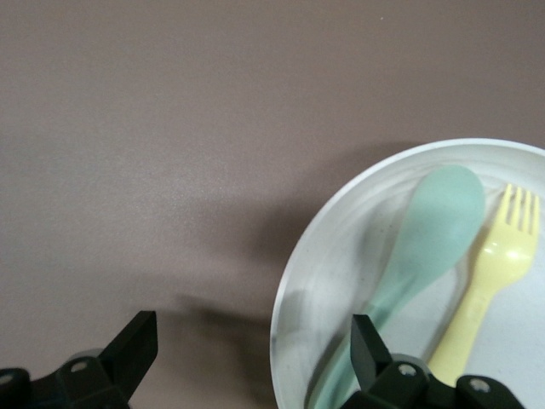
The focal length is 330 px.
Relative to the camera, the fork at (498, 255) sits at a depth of 0.167 m.
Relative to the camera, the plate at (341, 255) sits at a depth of 0.179 m.
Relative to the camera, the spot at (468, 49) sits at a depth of 0.189 m.
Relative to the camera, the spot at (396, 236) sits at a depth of 0.180 m.
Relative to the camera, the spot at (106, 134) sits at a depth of 0.184 m.
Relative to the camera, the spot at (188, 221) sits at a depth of 0.182 m.
